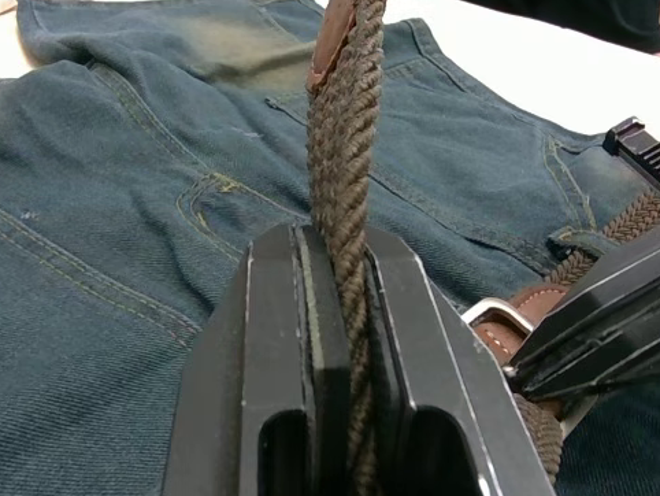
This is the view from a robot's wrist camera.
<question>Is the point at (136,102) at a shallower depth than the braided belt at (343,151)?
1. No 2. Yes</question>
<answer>1. No</answer>
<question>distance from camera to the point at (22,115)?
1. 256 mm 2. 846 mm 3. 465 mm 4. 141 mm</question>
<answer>1. 256 mm</answer>
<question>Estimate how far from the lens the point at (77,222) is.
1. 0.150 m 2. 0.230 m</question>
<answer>2. 0.230 m</answer>
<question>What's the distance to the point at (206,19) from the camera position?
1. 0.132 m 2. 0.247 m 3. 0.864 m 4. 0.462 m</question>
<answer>4. 0.462 m</answer>
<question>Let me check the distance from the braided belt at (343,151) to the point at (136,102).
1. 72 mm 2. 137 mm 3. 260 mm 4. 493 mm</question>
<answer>3. 260 mm</answer>
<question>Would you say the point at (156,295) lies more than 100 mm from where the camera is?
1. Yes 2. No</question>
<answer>1. Yes</answer>
